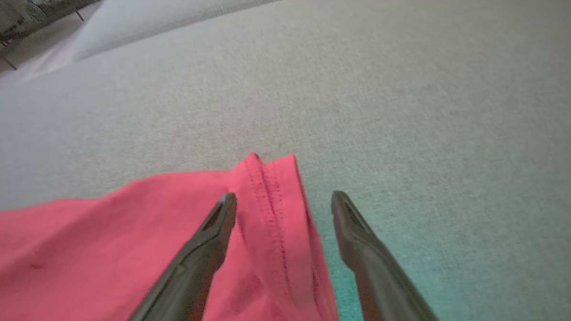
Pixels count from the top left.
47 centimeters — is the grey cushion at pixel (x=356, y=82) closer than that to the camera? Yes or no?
Yes.
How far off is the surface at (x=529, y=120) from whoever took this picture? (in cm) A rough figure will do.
~16 centimeters.
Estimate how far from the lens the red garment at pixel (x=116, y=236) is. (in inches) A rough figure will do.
~5 inches.
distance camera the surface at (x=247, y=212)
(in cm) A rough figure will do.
~11 centimeters.
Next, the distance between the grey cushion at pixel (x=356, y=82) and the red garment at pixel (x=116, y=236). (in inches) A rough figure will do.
~8 inches.
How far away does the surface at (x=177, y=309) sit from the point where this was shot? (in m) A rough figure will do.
~0.06 meters.
